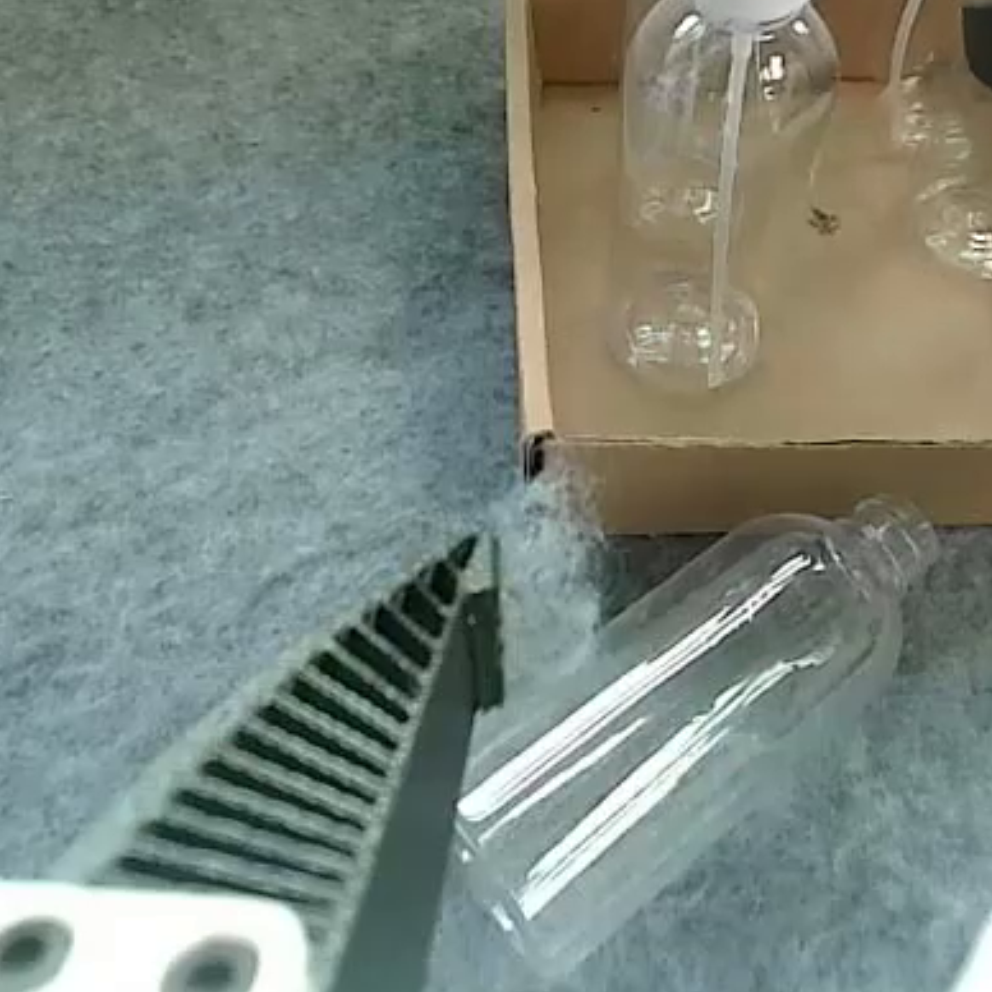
Q: What displacement of the cardboard box at pixel (901, 481), in camera-frame left/right, up/down and forward/back, would make it coincide with the uncapped bottle at pixel (666, 732)?
[a] 0.050 m left, then 0.050 m down, then 0.009 m back [b] 0.050 m left, then 0.050 m up, then 0.009 m back [c] 0.050 m right, then 0.050 m down, then 0.009 m back [d] 0.050 m right, then 0.050 m up, then 0.009 m back
A: [a]
Q: is the uncapped bottle more than 0.12 m across
[a] Yes [b] No
A: [b]
